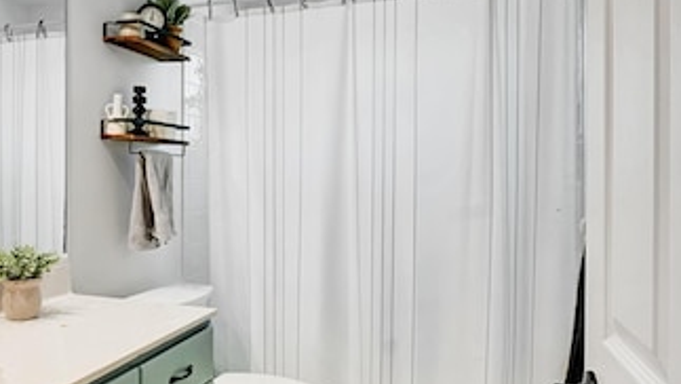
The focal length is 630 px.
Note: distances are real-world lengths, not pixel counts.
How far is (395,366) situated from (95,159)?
1436 mm

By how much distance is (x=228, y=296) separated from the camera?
2.75 metres

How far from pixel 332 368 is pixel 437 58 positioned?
1.34 meters

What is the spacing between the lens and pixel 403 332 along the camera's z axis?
260 centimetres

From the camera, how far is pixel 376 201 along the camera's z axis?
8.54ft

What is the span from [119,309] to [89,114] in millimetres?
732

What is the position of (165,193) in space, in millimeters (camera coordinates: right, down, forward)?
(-709, 5, 2437)

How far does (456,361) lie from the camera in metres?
2.57

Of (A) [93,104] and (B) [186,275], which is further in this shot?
(B) [186,275]

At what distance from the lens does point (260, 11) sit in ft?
8.92

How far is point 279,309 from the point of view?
270 centimetres

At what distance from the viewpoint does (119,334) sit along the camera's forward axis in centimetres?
151

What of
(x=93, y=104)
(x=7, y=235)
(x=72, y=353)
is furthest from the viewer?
(x=93, y=104)

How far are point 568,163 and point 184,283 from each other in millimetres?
1640

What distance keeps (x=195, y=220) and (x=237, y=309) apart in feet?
1.44

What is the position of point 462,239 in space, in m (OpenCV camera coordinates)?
(0.45, 0.18, 2.54)

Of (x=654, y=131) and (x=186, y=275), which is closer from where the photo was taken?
(x=654, y=131)

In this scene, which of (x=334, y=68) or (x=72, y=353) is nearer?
(x=72, y=353)

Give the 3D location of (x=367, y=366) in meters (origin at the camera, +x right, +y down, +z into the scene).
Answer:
(0.09, 0.71, 2.63)

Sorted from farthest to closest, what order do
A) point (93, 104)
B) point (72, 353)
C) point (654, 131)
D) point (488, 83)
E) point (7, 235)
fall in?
point (488, 83)
point (93, 104)
point (7, 235)
point (72, 353)
point (654, 131)

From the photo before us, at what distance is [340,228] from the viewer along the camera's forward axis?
266cm

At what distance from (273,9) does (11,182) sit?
1387 mm

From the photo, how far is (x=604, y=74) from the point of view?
99 centimetres
